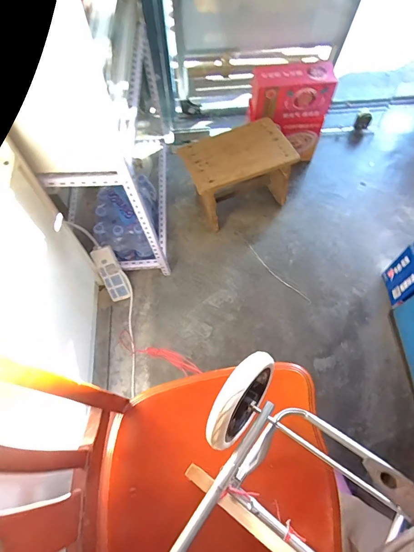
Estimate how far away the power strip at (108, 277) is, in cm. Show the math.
Edges: (98, 247), (124, 300)
Actual size: about 19.9 cm
Size in the image = sqrt((124 - 98)^2 + (300 - 247)^2) = 59 px
Focal length: about 360 px
Depth = focal length * actual size / size in the image = 360 * 19.9 / 59 = 121.4 cm
